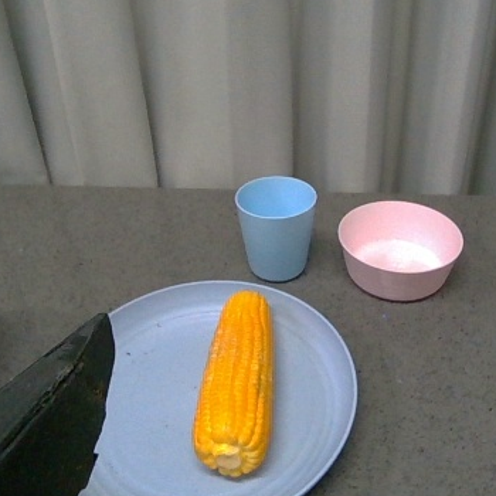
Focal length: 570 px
Prompt: What's the approach-axis offset to the corn from the fingertips? Report lengths in millimetres.
Response: 164 mm

Prompt: Lining up with the corn — what's the left/right and up/down move for the gripper? Report lengths in millimetres.
Response: 44 mm to the left and 231 mm down

